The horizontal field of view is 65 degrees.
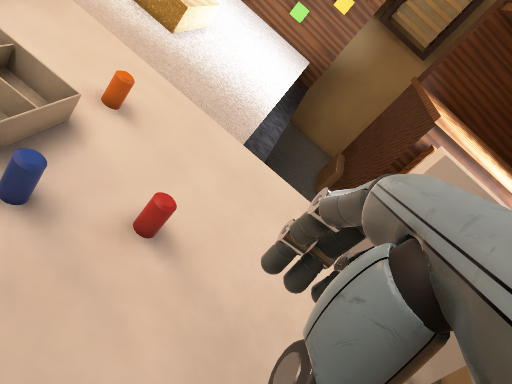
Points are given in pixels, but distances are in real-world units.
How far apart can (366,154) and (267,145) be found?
0.94 meters

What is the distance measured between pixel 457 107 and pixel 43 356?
2883 millimetres

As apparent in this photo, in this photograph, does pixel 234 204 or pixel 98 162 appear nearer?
pixel 98 162

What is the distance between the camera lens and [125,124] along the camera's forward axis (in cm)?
60.3

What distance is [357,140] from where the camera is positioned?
300.8cm

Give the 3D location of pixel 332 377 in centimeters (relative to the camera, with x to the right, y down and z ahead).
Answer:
(2.0, 4.8, 10.5)

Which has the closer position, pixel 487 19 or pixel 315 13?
pixel 487 19

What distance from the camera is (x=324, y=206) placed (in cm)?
19.6

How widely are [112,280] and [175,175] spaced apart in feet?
0.73

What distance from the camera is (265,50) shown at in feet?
7.62

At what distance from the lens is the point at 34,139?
46.9 centimetres

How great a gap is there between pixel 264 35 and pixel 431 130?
123.0cm

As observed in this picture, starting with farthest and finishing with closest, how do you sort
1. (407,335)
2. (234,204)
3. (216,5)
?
(216,5) → (234,204) → (407,335)

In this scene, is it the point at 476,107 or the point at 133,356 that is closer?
the point at 133,356

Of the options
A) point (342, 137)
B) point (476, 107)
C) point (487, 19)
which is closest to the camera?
point (487, 19)

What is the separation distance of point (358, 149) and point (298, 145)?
0.54m

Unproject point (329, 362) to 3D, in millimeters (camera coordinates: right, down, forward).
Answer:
(19, 44, 105)

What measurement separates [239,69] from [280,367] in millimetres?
1771

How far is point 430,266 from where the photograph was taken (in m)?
0.09

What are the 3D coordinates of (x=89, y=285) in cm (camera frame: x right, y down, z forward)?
(-16.0, 9.0, 38.8)

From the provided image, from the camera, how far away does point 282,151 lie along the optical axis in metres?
2.88

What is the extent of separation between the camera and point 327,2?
275.8 centimetres

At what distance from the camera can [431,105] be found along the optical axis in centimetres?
209.8
